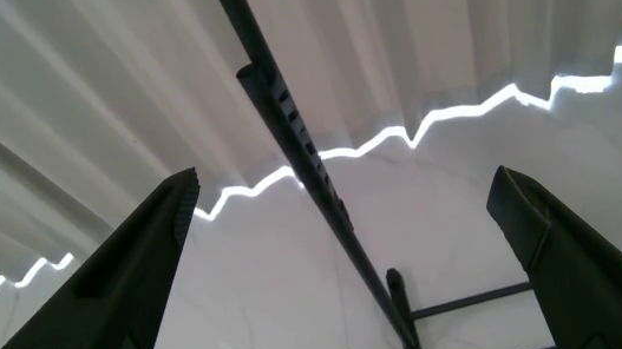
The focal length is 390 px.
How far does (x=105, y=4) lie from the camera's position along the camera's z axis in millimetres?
885

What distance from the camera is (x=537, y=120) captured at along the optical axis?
112.7cm

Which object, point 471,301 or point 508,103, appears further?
point 508,103

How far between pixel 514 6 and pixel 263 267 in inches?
39.09

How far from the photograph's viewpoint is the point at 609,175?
950 millimetres

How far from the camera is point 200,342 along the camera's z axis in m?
1.053

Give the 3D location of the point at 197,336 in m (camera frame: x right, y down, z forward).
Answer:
(-0.319, 0.457, 1.068)

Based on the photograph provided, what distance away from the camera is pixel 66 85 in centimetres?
100.1

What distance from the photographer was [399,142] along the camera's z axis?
1257 mm

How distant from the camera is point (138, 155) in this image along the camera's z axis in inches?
46.35

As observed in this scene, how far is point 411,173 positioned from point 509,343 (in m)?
0.533

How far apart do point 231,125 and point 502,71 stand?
0.819 metres

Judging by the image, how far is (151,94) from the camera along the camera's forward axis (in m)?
1.058

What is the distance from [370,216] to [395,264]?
177 millimetres

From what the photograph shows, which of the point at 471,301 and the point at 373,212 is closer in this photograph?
the point at 471,301

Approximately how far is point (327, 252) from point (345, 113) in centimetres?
42.2

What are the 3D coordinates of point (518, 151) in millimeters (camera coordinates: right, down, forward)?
(585, -64, 1084)

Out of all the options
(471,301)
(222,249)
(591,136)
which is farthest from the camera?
(222,249)

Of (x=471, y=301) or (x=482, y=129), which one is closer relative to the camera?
(x=471, y=301)

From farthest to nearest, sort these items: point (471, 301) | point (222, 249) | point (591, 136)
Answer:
1. point (222, 249)
2. point (591, 136)
3. point (471, 301)

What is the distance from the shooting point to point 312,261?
3.606ft

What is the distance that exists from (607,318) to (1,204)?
156.8 cm

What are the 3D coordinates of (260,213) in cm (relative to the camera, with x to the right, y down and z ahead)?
(-16.8, 13.1, 127.8)
